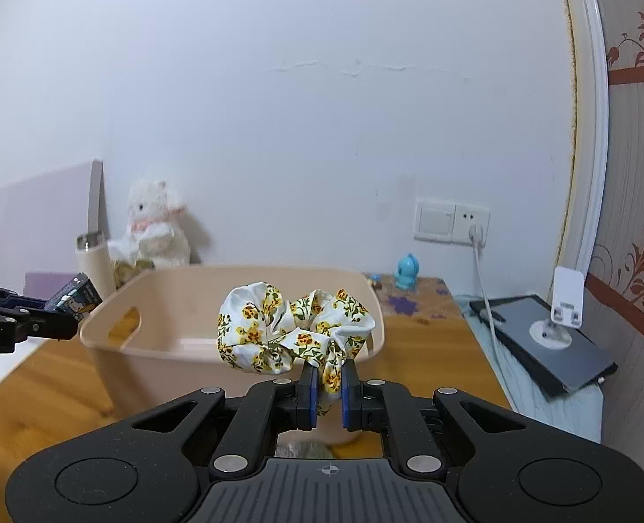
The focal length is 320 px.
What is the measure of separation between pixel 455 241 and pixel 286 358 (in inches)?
25.87

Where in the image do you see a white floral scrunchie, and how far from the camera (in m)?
(288,331), 0.146 m

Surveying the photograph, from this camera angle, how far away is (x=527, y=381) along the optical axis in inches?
18.50

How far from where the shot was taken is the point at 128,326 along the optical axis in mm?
492

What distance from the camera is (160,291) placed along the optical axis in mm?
421

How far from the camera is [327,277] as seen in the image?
0.427m

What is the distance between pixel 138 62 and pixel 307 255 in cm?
66.9

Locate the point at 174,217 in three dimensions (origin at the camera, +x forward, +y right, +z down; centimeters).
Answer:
(67.2, -32.6, -10.2)

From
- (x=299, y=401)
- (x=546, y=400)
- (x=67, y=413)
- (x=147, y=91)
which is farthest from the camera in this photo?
(x=147, y=91)

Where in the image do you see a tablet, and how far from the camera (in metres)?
(527,356), 0.502 metres

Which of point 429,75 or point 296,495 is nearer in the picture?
point 296,495

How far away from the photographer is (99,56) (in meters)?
0.607

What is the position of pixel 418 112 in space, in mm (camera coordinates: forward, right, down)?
(625, 200, -320)

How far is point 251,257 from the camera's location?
2.519 ft

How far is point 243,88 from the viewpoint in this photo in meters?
0.636

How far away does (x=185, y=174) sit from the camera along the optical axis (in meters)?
0.711

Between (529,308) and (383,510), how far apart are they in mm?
767

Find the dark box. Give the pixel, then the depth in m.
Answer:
[73,298], 0.189 m

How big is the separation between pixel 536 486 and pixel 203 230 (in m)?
0.795

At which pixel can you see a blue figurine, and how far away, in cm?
[406,272], 65.4 cm

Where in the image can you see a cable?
(476,239)

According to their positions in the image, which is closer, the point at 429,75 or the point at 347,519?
the point at 347,519
